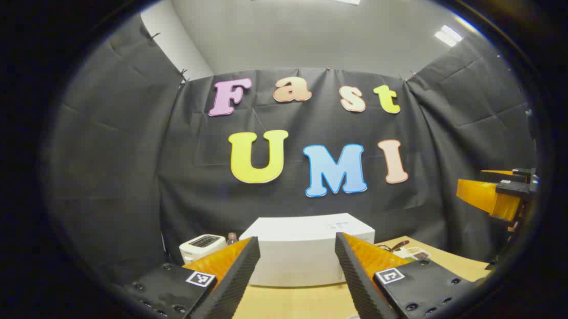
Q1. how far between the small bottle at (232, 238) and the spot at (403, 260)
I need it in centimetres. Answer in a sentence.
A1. The distance of the small bottle at (232, 238) from the spot at (403, 260) is about 64.7 cm.

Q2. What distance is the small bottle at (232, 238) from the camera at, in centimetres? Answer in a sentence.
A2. The small bottle at (232, 238) lies at roughly 56.9 cm from the camera.

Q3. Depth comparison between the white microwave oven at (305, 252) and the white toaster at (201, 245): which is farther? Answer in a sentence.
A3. Seen from the camera, of the white microwave oven at (305, 252) and the white toaster at (201, 245) the further one is the white toaster.

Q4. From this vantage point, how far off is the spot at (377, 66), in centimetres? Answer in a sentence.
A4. From the lens, the spot at (377, 66) is about 181.1 cm away.

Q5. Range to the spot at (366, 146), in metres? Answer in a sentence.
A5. The spot at (366, 146) appears at a camera distance of 0.925 m.

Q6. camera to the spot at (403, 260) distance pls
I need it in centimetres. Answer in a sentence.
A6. The spot at (403, 260) lies at roughly 6.7 cm from the camera.

